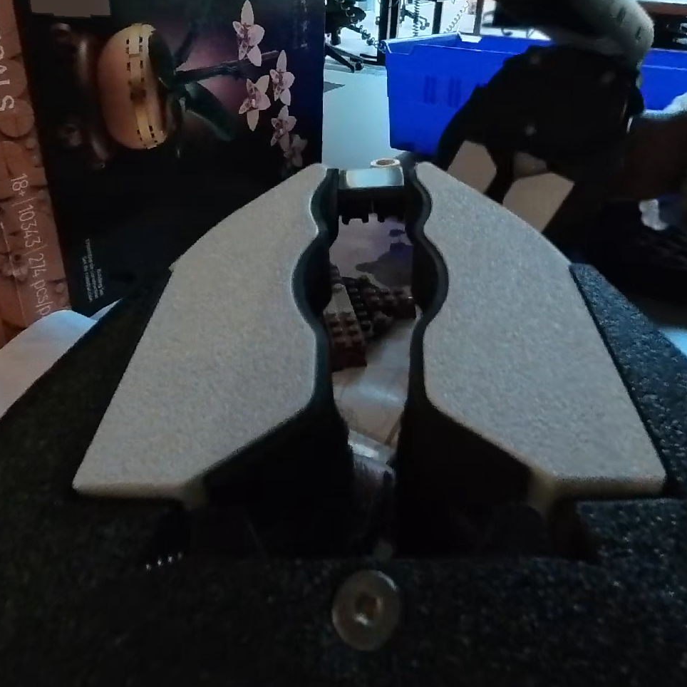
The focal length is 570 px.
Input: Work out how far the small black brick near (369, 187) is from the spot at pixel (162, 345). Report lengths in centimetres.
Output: 6.0 cm.
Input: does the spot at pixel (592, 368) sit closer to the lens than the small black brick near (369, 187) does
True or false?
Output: True.
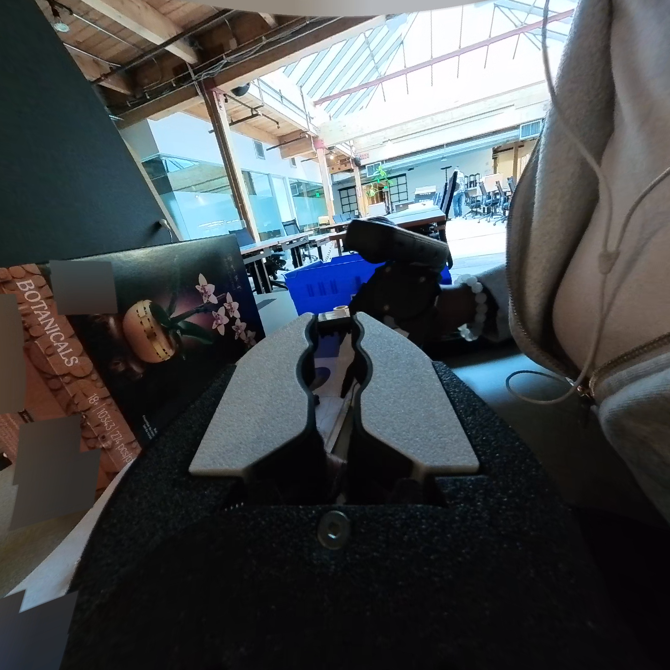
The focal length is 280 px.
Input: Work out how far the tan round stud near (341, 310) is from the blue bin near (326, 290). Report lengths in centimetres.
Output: 37.6 cm.
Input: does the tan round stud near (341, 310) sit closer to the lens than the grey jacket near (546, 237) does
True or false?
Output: True.
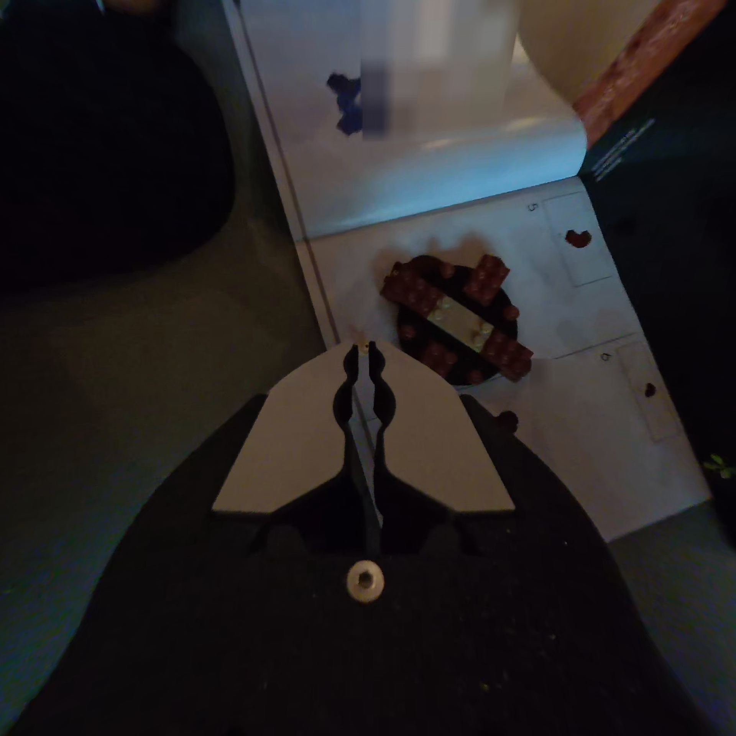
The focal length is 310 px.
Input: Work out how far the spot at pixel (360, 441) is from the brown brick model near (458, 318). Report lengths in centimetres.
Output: 7.9 cm.
